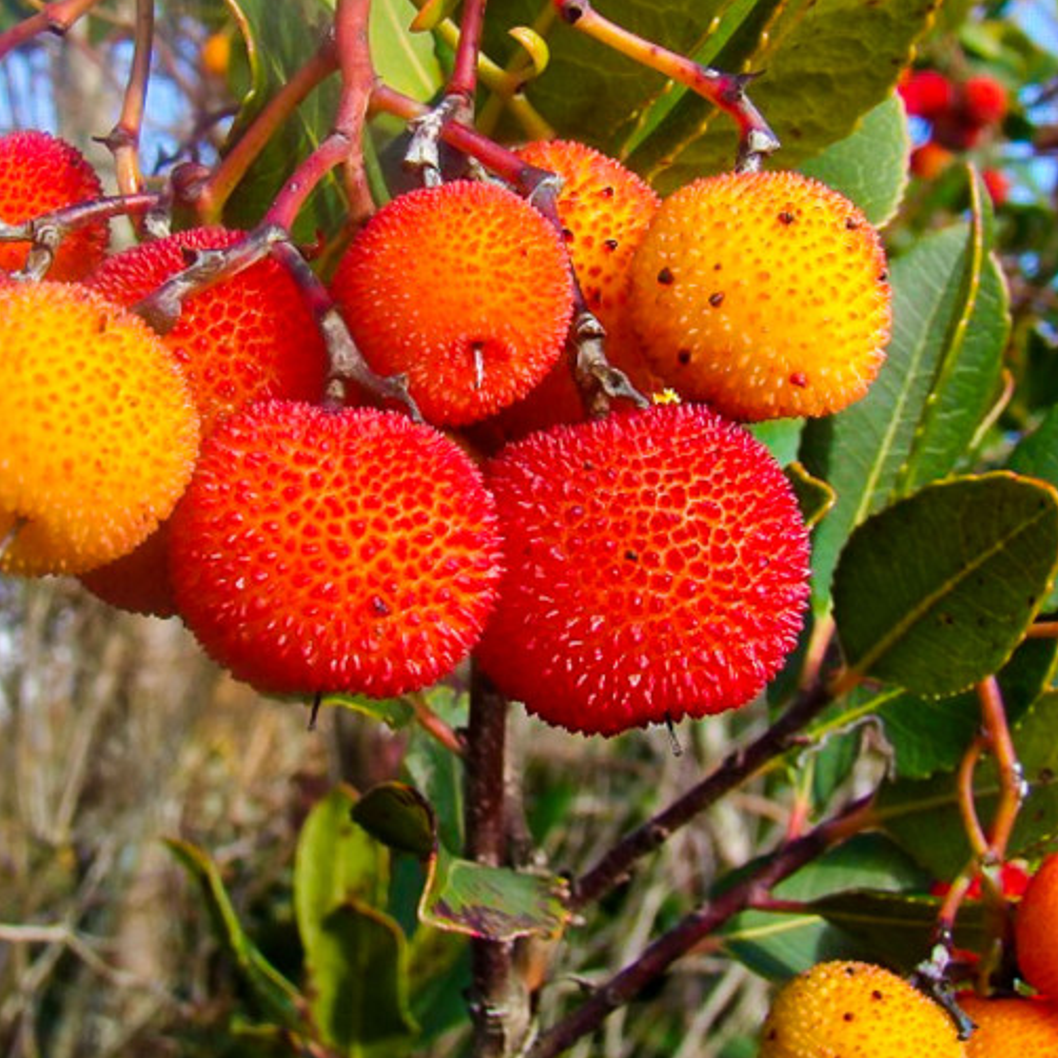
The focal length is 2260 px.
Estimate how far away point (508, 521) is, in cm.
15.4
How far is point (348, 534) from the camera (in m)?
0.146
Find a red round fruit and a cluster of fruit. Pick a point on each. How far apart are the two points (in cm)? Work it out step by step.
Red round fruit: at (641, 570), depth: about 14.8 cm
Cluster of fruit: at (412, 487), depth: about 14.7 cm
Gap in the image plane: about 1.6 cm
Depth gap = 14.8 - 14.7 = 0.1 cm
Total distance = sqrt(gap in the image plane^2 + depth gap^2) = sqrt(1.6^2 + 0.1^2) = 1.6 cm
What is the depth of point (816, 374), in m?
0.156
